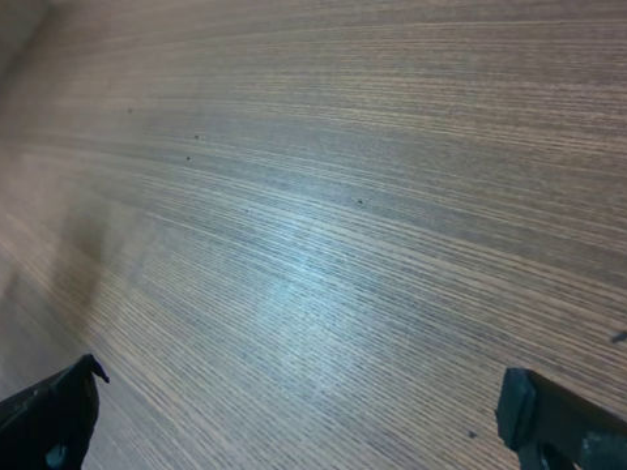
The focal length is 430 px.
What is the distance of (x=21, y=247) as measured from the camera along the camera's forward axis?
419 mm

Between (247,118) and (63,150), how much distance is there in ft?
0.891

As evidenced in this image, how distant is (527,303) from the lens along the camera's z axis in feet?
0.579

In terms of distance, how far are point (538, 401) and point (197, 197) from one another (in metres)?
0.270

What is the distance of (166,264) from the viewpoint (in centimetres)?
29.8

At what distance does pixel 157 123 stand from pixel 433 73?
25.5 centimetres

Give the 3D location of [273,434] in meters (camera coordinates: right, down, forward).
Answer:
(-0.019, 0.097, 0.205)

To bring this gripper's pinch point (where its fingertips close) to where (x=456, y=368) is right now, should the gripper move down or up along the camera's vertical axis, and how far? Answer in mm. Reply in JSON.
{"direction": "down", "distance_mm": 22}

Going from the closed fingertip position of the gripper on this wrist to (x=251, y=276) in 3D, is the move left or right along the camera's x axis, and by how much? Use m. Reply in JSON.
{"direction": "left", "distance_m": 0.035}

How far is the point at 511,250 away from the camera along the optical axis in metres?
0.189

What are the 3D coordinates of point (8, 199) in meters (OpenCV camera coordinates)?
(-0.359, -0.042, 0.487)

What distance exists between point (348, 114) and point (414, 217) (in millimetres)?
93

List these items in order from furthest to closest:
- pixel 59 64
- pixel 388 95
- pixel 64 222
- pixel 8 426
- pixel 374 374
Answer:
pixel 59 64 → pixel 64 222 → pixel 388 95 → pixel 374 374 → pixel 8 426

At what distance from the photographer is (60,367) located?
1.008 feet

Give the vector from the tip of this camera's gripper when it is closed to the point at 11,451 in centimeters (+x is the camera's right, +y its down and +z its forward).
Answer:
(-4.7, 0.0, -2.8)

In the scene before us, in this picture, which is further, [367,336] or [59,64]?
[59,64]

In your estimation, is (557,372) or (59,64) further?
(59,64)

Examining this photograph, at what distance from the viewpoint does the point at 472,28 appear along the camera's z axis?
0.253 m

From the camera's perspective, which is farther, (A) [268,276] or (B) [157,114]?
(B) [157,114]

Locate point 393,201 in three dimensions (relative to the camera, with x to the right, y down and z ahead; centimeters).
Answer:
(4.3, -1.8, 22.9)

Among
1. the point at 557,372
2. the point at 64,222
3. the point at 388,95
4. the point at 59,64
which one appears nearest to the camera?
the point at 557,372

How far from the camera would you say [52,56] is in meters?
0.638

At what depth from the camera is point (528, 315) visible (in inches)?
6.86

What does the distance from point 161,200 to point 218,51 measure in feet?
0.516

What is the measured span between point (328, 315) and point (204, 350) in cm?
8.2

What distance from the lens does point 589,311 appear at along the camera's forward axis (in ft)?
0.541

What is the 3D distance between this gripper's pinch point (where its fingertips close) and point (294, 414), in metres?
0.122
